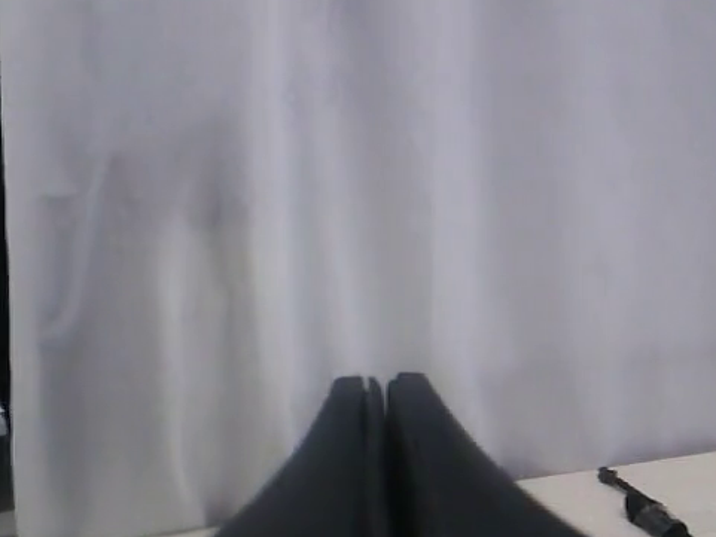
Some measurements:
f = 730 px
lens-to-surface at (5, 475) distance ... 830 mm
the surface at (279, 88) depth estimate ... 646 mm
nearest pick (the surface at (499, 522), the surface at (625, 308)) ... The surface at (499, 522)
the surface at (363, 397)-the surface at (515, 20) closer to camera ... The surface at (363, 397)
the surface at (411, 338) camera depth ... 719 mm
3D dist the surface at (411, 338) to the surface at (515, 20) ... 314 mm
